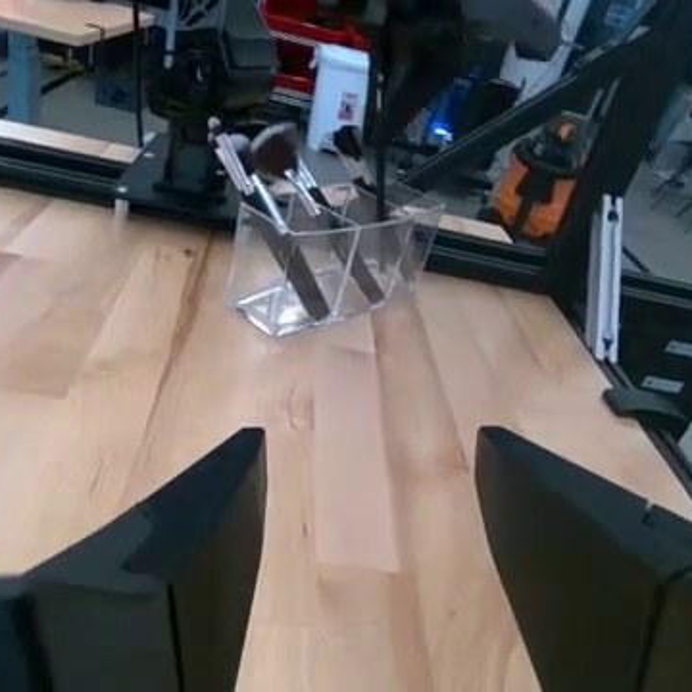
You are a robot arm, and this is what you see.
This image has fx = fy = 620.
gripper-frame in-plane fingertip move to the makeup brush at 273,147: Left by 1.7 inches, up by 1.6 inches.
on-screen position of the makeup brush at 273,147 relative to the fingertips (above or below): Above.
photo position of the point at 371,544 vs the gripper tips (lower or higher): Lower.
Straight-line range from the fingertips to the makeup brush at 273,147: 14.0 inches.
